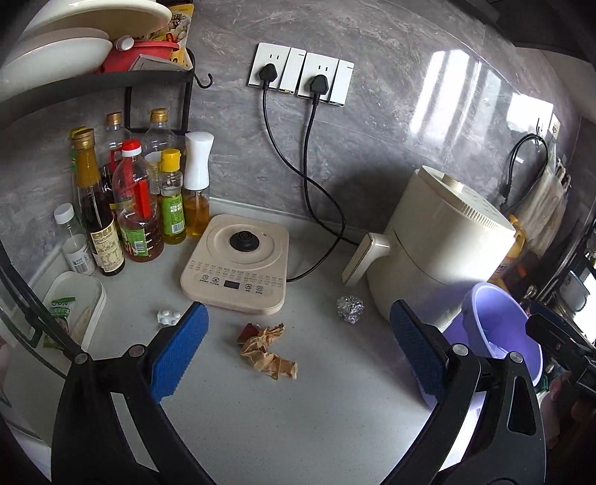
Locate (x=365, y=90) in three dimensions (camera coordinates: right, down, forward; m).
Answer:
(0.125, -0.269, 0.341)

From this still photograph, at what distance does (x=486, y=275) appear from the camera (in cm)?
28.6

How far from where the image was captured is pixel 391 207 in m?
0.485

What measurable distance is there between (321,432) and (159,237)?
0.408 meters

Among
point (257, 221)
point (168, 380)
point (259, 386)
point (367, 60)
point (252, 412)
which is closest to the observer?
point (168, 380)

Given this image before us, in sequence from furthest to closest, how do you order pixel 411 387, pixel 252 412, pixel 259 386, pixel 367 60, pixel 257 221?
pixel 257 221 > pixel 367 60 > pixel 411 387 > pixel 259 386 > pixel 252 412

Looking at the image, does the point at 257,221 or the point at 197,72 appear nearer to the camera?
the point at 197,72

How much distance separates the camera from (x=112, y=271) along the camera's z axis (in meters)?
0.301

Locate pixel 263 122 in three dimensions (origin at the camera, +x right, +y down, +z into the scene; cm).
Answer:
(-6.3, -21.6, 38.5)

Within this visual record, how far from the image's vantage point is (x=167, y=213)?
1.205ft

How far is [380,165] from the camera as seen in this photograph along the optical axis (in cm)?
42.8

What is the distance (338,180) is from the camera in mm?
452

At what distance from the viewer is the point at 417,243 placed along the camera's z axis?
314mm

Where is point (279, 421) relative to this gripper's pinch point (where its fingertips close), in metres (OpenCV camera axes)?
(-0.022, 0.190, 0.087)

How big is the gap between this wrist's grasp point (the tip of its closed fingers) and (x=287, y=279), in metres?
0.277

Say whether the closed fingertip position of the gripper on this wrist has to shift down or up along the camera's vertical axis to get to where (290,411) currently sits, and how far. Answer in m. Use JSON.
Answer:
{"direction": "down", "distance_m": 0.183}

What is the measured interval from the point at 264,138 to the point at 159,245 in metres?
0.283

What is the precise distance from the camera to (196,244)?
42.8 cm

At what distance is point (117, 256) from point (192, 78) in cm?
33.9

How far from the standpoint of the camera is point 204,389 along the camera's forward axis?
8.93 inches

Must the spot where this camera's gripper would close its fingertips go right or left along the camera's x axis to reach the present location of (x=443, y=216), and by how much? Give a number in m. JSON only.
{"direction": "right", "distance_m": 0.199}

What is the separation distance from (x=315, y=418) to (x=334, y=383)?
6.1 centimetres

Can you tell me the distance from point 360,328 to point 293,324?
0.116 m

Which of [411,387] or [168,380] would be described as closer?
[168,380]

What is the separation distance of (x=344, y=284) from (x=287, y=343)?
0.156m

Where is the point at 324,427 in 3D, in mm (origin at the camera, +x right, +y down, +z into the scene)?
(35, 241, 219)
